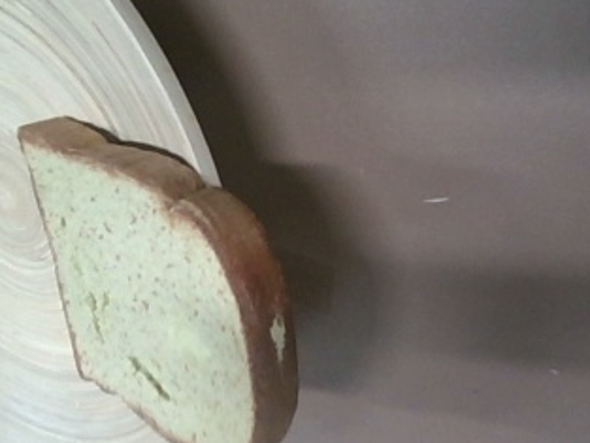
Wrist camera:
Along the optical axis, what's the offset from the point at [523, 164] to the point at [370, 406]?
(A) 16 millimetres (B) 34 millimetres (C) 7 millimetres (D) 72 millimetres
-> D
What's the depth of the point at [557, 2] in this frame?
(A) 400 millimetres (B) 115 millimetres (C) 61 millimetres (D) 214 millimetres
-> D
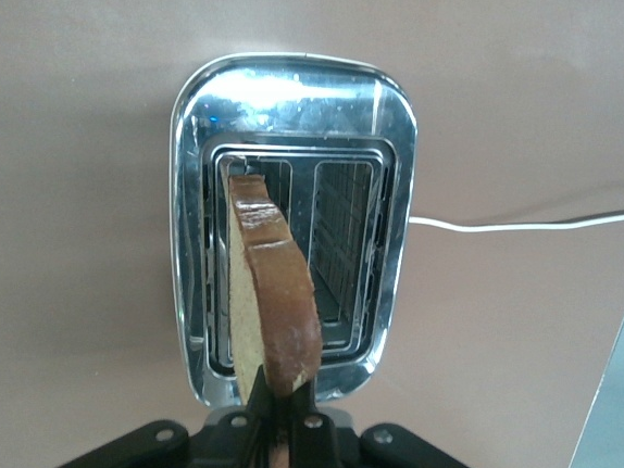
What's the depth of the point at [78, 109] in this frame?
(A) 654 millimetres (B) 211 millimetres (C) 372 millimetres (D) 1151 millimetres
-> C
